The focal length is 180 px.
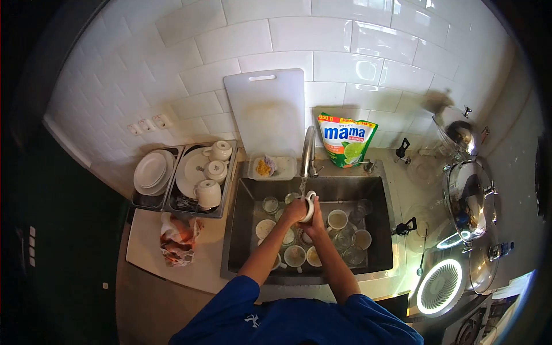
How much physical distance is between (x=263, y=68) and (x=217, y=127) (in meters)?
0.311

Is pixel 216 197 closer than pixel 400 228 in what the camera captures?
No

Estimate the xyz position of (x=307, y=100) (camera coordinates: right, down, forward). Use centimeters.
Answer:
(8.7, -23.4, 50.4)

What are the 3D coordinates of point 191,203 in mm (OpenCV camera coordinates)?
(-332, 98, 610)

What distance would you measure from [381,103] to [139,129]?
39.17 inches

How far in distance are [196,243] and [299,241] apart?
429mm

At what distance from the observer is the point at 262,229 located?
0.686 metres

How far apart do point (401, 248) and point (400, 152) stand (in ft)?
1.202

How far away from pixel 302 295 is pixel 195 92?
0.714 m

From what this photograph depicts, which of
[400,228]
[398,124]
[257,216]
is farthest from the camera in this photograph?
[257,216]

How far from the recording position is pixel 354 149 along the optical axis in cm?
55.1

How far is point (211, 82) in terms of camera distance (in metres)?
0.453

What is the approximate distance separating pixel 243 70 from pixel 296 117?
0.224m

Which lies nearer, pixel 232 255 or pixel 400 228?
pixel 400 228

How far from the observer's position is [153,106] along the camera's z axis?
514 mm

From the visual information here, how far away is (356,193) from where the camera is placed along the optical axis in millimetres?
792

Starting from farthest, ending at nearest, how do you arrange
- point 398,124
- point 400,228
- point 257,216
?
point 257,216, point 398,124, point 400,228

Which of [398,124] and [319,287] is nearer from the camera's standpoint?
[319,287]

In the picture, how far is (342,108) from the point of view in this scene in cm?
52.4

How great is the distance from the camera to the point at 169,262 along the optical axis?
51.4cm

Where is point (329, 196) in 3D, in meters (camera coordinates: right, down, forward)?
(0.281, 0.106, 0.962)

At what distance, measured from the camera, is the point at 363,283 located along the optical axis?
44.1 cm

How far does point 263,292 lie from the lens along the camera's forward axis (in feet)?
1.486
